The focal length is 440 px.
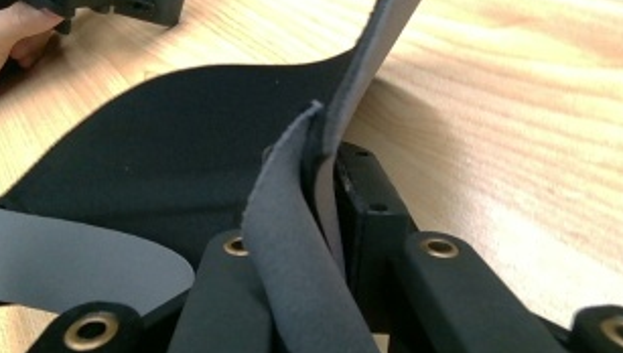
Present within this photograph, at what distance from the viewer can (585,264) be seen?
5.20 inches

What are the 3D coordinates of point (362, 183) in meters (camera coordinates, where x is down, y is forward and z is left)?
(0.001, 0.088, -0.010)

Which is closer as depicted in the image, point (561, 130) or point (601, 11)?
point (561, 130)

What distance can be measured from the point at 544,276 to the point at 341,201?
0.079m

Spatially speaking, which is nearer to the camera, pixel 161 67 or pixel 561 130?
pixel 561 130

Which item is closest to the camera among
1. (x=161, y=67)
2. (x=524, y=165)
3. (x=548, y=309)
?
(x=548, y=309)

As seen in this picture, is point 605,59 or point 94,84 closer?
point 605,59

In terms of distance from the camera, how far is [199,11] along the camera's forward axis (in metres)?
0.281

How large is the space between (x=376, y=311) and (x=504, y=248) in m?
0.073

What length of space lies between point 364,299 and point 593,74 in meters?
0.142

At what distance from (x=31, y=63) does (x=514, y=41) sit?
30.9cm

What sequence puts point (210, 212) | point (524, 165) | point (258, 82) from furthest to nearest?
point (258, 82) → point (210, 212) → point (524, 165)

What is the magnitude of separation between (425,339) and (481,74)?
0.479ft

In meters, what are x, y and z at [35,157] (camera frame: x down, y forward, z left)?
(-0.011, 0.235, 0.155)

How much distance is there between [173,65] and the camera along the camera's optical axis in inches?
9.88

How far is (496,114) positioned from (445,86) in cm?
2.5

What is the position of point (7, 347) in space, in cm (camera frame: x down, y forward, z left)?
(6.6, 16.2, 11.6)

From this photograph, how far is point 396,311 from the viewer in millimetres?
77

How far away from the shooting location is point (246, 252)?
7.7cm

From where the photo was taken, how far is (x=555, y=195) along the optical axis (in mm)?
146

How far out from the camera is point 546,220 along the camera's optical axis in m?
0.143

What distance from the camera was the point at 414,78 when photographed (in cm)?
19.4

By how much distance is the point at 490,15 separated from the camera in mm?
203
